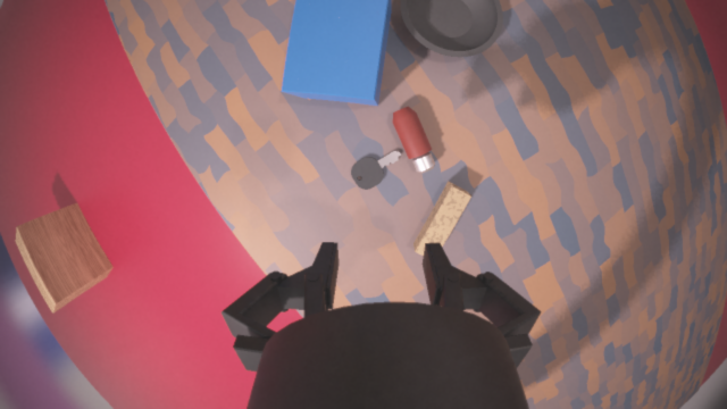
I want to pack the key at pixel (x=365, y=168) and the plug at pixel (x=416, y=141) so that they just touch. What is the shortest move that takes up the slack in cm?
roughly 0.6 centimetres
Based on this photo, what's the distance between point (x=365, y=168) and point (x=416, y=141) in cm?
roughly 4.9 centimetres
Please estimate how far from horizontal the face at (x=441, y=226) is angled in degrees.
roughly 0°
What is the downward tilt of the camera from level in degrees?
roughly 74°
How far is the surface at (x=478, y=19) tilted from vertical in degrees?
roughly 56°
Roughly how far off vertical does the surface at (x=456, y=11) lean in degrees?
roughly 90°
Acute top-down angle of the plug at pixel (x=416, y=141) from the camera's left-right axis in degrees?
roughly 65°
